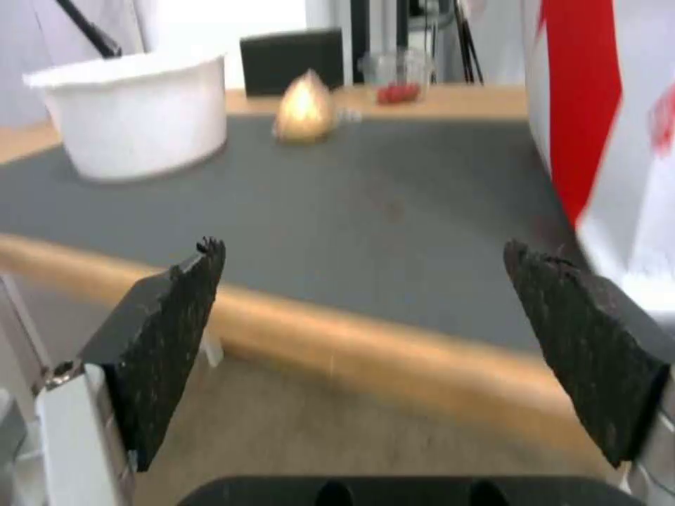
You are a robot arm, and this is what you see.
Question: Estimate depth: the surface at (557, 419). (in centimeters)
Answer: roughly 16.0 cm

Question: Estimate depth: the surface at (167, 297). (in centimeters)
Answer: roughly 8.8 cm

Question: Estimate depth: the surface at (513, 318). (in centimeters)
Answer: roughly 19.1 cm

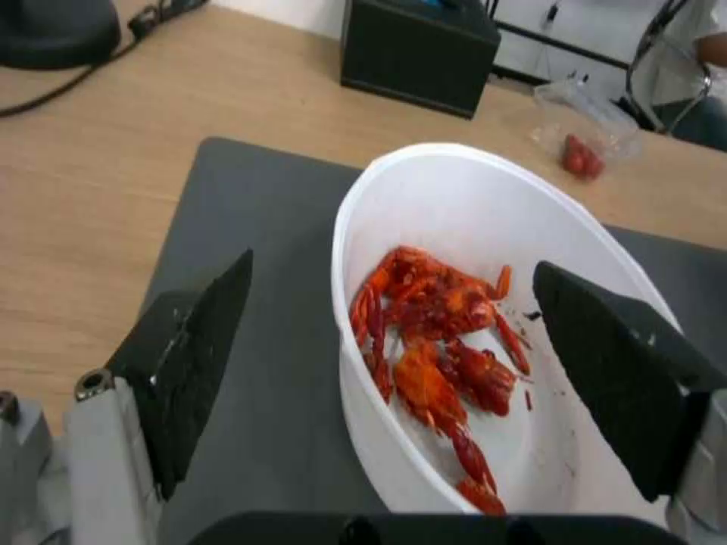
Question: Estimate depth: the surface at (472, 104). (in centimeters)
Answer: roughly 54.1 cm

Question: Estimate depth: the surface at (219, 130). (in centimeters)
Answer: roughly 41.3 cm

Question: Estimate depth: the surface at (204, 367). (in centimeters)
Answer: roughly 9.8 cm

